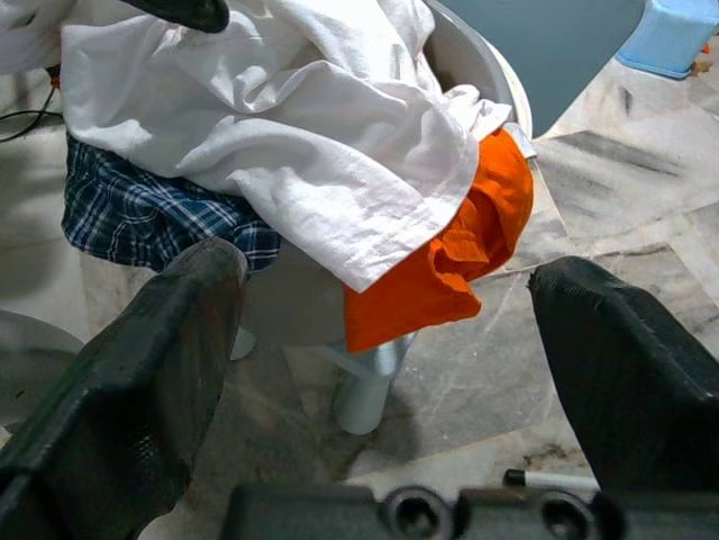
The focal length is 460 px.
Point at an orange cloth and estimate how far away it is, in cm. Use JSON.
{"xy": [448, 264], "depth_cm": 28.5}
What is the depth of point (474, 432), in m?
0.799
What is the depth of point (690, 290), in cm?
102.4
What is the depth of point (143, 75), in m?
0.264
